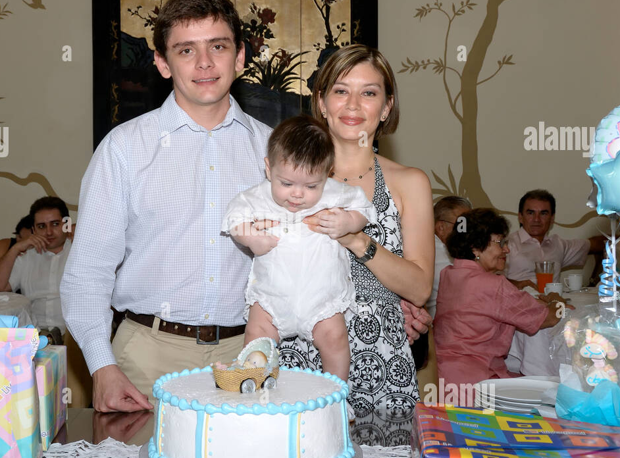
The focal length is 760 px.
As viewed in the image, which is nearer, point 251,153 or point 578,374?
point 578,374

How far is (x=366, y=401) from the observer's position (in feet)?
6.82

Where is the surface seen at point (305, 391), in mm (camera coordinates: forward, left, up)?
(1433, 9, -311)

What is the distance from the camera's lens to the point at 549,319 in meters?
3.89

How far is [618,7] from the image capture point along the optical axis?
6076mm

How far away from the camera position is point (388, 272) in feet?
6.60

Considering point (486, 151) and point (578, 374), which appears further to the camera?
point (486, 151)

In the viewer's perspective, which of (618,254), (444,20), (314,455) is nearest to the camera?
(314,455)

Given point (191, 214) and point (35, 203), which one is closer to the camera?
point (191, 214)

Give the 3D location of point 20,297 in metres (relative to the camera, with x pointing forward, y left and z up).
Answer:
(4.34, 1.70, -0.40)

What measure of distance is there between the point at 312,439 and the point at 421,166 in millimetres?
4847

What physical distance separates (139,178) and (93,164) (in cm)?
14

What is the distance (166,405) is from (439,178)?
485 centimetres

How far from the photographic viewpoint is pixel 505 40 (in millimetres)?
6011

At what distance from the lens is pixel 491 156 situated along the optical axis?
604cm

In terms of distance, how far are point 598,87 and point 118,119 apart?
372 cm

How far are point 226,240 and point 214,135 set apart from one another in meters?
0.32

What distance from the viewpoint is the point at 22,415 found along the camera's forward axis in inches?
51.6

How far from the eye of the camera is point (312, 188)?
1.95 meters

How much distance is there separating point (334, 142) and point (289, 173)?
12.3 inches

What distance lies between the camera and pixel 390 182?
2.19 m

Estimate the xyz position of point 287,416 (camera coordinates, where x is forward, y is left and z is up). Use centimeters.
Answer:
(131, 4, -33)

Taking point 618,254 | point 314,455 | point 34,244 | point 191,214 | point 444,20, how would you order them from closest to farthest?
1. point 314,455
2. point 191,214
3. point 618,254
4. point 34,244
5. point 444,20
